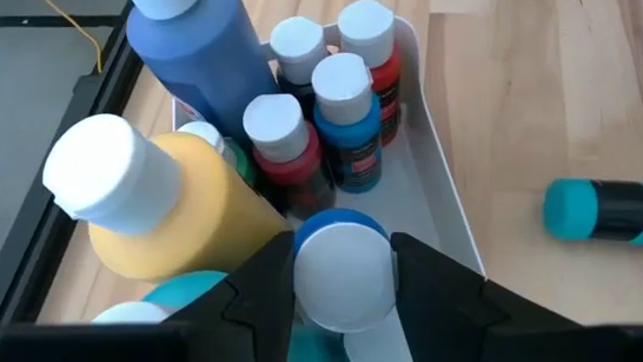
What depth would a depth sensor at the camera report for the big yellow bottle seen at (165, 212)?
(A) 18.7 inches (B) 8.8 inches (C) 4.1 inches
C
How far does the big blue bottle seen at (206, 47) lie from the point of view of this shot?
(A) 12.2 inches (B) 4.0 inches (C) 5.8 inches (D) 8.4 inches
C
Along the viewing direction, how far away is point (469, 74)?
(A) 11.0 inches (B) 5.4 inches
A
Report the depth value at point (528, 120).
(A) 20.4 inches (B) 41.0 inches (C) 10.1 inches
C
